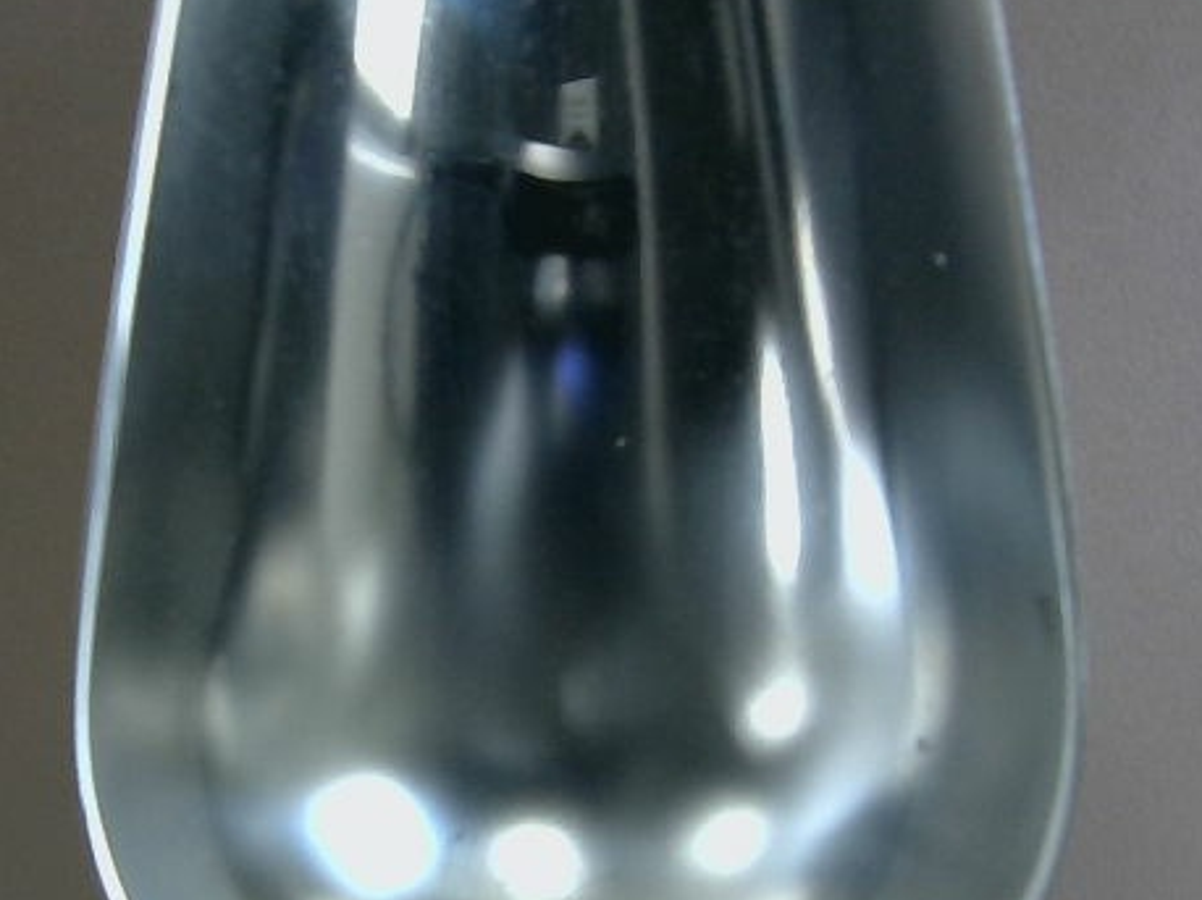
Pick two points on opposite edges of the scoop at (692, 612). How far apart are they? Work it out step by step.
Real size ≈ 14.0 cm
Opposite edges: (85, 612), (1072, 612)
Apparent size = 1072 − 85 = 987 px
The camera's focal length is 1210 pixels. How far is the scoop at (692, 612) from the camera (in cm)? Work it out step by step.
Distance from the camera = focal length × real size ÷ apparent size = 1210 × 14.0 ÷ 987 = 17.2 cm
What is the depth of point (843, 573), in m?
0.175
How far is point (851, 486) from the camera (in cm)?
17.3
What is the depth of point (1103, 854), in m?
0.190
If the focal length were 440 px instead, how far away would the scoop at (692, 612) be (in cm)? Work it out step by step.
Distance from the camera = focal length × real size ÷ apparent size = 440 × 14.0 ÷ 987 = 6.2 cm
